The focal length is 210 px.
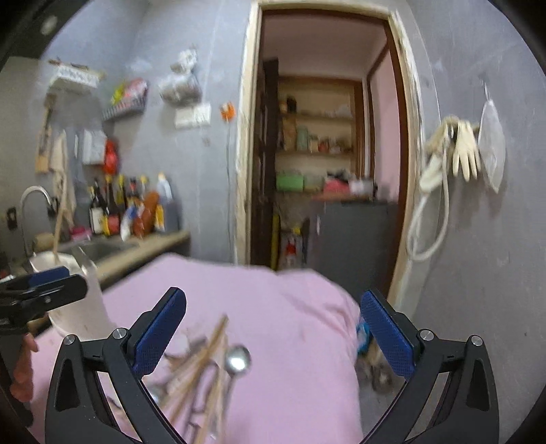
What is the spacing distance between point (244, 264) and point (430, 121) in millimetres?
1019

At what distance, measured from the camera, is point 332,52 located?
4.829 feet

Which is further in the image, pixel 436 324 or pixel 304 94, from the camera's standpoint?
pixel 304 94

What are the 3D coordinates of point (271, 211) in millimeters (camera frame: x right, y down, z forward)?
(4, -126, 1626)

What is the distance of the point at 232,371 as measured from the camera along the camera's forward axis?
0.221 metres

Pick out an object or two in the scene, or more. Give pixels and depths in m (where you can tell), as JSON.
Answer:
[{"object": "wire rack", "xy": [125, 102]}, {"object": "open doorway", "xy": [324, 136], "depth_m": 1.922}, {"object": "curved tap", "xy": [36, 188]}]

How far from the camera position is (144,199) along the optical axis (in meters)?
0.765

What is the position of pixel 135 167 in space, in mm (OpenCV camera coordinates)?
(-661, -294, 845)

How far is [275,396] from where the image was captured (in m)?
0.183

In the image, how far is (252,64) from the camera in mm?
683

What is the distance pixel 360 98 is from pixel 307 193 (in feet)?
3.728

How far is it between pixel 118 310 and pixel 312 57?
242.0 cm

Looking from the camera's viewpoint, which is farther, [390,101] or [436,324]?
[390,101]

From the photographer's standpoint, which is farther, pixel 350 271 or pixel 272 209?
pixel 272 209

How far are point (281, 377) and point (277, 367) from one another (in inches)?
0.74

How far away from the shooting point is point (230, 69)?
691 millimetres

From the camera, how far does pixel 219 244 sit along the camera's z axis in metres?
0.863

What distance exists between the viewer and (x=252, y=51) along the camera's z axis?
26.17 inches
